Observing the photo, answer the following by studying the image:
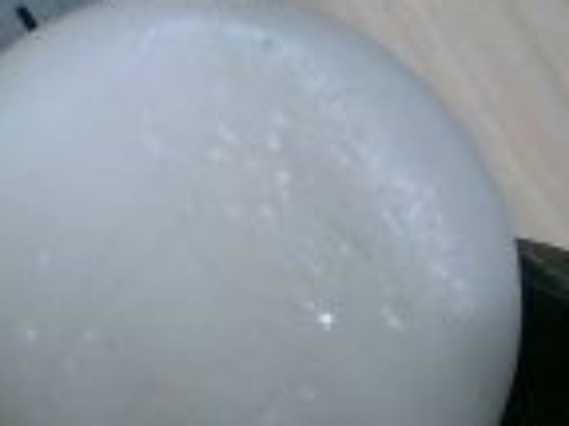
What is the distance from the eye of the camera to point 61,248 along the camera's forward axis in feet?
0.232

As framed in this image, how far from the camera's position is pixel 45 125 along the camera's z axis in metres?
0.071

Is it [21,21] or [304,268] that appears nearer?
[304,268]

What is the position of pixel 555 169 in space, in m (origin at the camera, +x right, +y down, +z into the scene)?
(0.067, -0.011, 0.240)

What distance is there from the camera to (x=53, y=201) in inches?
2.78

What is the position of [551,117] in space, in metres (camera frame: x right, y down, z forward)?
(0.065, -0.024, 0.238)

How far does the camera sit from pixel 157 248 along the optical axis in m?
0.071

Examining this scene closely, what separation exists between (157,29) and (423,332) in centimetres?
3.4

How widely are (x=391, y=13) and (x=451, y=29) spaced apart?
16mm

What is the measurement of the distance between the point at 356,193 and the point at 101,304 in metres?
0.023

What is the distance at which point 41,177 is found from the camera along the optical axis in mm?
71

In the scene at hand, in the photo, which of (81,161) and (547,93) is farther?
(547,93)

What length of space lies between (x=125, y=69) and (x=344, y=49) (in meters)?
0.019

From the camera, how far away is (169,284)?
2.81 inches

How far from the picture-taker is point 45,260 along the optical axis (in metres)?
0.071

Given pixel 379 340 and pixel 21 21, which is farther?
pixel 21 21

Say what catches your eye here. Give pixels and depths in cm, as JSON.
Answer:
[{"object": "round white soap", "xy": [192, 304], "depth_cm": 7.2}]

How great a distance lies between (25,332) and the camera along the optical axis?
0.232 ft
